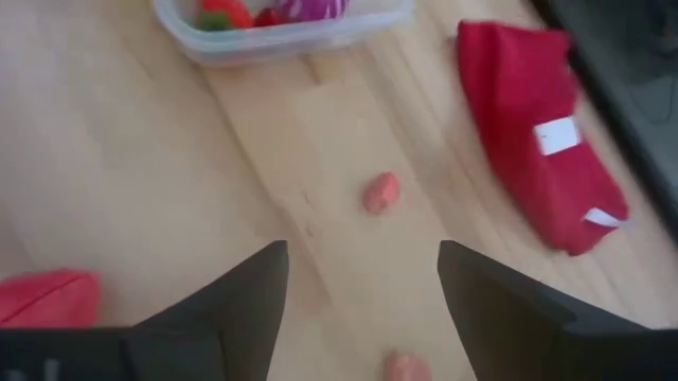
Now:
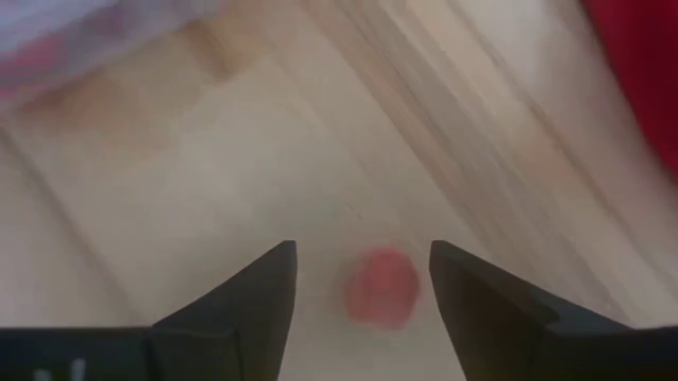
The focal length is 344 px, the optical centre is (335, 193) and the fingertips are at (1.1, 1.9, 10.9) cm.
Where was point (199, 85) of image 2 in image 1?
[306, 83]
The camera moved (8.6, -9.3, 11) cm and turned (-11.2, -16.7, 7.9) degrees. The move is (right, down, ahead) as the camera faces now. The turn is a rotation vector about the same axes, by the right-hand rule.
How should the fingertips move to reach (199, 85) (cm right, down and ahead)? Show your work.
Same point in image 1: (306, 83)
Lens distortion: small
With the camera's turn undone = (306, 83) rotated by (11.2, 16.7, -7.9) degrees = (388, -1)
Shift in x = 388 - 199 = 189 px
Pixels from centre = 388 - 335 = 53 px
Depth = (focal length * move right - pixels from centre * move ahead) / shift = (344 * 8.6 - 53 * 11) / 189 = (2958.4 - 583) / 189 = 2375.4 / 189 = 12.6 cm
Right of the camera = (x - centre x) * depth / focal length = (199 - 335) * 12.6 / 344 = -5.0 cm
Down from the camera = (y - centre y) * depth / focal length = (85 - 193) * 12.6 / 344 = -4.0 cm
Offset = (right, down, depth) - fingertips = (-5.0, -4.0, 12.6) - (1.1, 1.9, 10.9) = (-6.1, -5.9, 1.7) cm
Between the fingers? no
